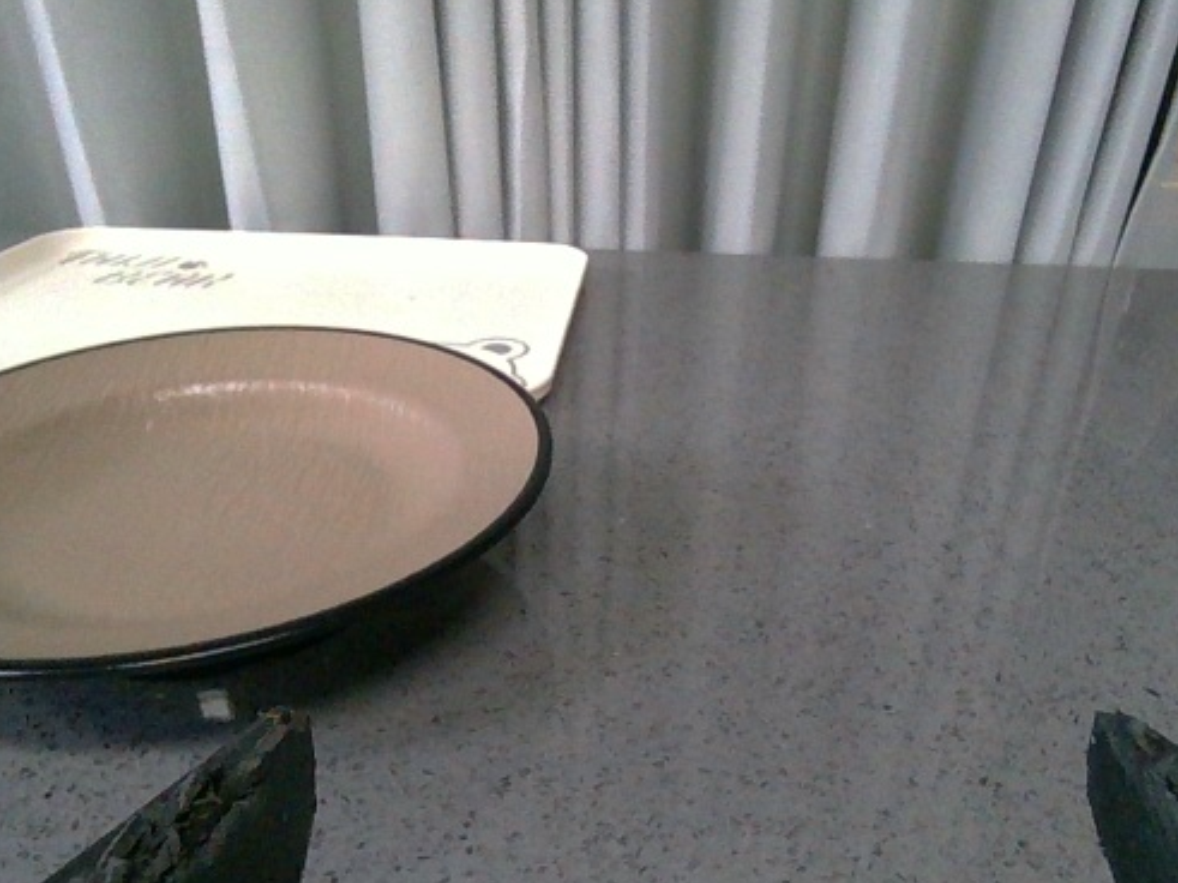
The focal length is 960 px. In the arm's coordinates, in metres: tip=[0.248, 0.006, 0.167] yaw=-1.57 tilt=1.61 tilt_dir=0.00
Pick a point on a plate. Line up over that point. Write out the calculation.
Plate: pixel (183, 500)
Spot straight below the gripper: below the picture
Gap right in the picture ≈ -0.156 m
Gap up in the picture ≈ 0.219 m
Picture right, in the arm's axes = (cos(yaw), sin(yaw)) = (cos(-1.57), sin(-1.57)) = (0.001, -1.000)
Picture up, in the arm's axes = (-sin(yaw), cos(yaw)) = (1.000, 0.001)
Move = gap right · picture right + gap up · picture up = -0.156 · (0.001, -1.000) + 0.219 · (1.000, 0.001) = (0.219, 0.156) m
New position = tip + move = (0.248, 0.006) + (0.219, 0.156) = (0.467, 0.162) m
Distance to move = √(0.219² + 0.156²) = 0.269 m
Lined up already (within 0.02 m)? 0.269 ≥ 0.02, so no
